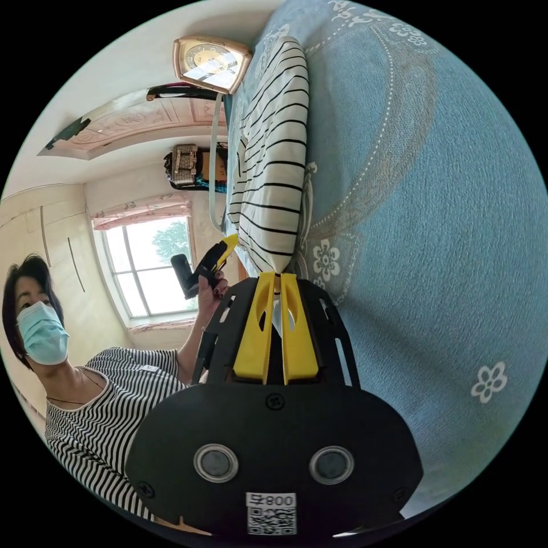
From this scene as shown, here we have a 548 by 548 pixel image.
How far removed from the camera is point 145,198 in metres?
2.34

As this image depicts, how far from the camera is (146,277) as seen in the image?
3.34 meters

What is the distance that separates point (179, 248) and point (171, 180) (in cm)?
180.4

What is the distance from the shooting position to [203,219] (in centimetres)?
310.1

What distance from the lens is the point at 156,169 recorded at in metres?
2.18

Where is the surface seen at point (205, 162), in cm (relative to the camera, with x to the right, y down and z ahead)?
(-112.5, -180.8, 196.8)

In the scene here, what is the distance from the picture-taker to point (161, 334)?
3.64 metres

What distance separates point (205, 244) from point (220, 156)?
1.95 meters

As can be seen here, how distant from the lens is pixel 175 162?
1673 mm

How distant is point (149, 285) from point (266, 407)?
4815 millimetres

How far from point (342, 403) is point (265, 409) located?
2.7 cm

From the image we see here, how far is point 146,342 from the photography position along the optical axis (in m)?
3.53

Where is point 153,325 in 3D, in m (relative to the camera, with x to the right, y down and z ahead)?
(-3.425, 1.284, 3.536)

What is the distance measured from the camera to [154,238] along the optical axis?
298.2 centimetres

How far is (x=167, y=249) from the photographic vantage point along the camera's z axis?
321.7 cm

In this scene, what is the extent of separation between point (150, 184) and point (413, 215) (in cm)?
387.0

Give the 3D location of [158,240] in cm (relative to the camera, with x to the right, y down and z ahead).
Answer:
(-273.0, -88.1, 302.8)
